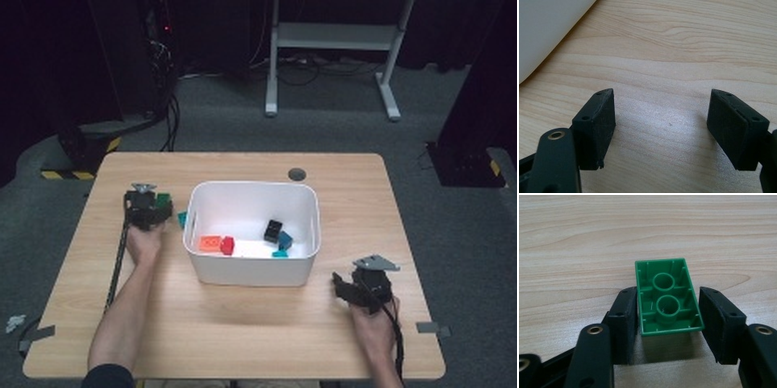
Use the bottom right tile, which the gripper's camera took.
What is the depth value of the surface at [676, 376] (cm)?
9.5 centimetres
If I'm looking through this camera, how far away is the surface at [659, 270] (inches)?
3.9 inches
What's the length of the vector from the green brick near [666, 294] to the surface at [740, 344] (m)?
0.038 metres
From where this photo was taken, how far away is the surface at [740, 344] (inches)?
2.8 inches
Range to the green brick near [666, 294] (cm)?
8.5 centimetres
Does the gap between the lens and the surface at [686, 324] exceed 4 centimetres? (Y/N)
Y
